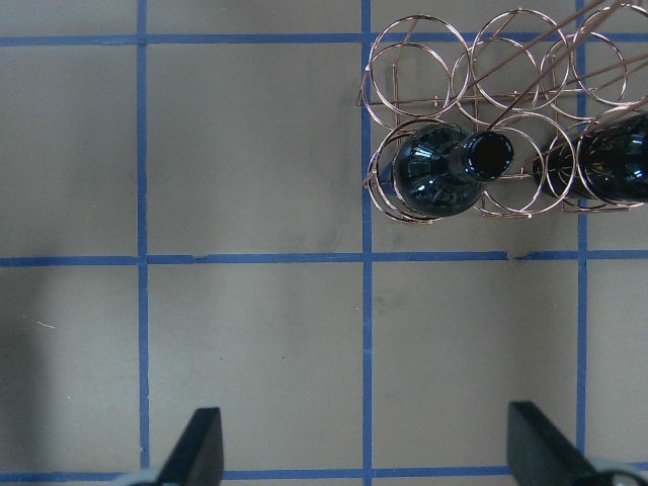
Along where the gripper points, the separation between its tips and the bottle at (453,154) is 13.6 cm.
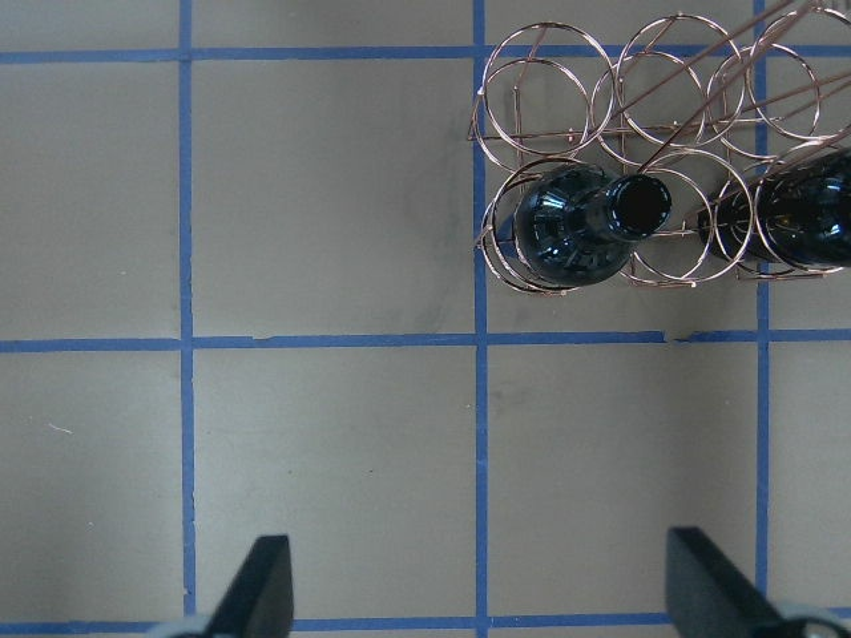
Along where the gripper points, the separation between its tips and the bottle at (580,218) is 16.3 cm.
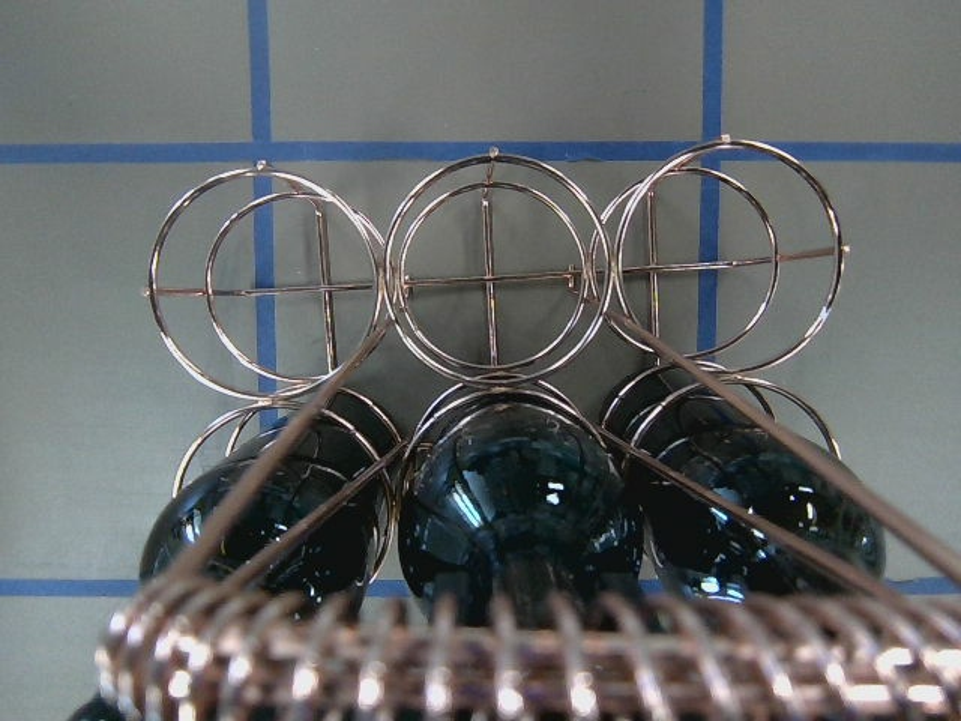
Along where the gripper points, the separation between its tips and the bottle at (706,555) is 6.3 cm.
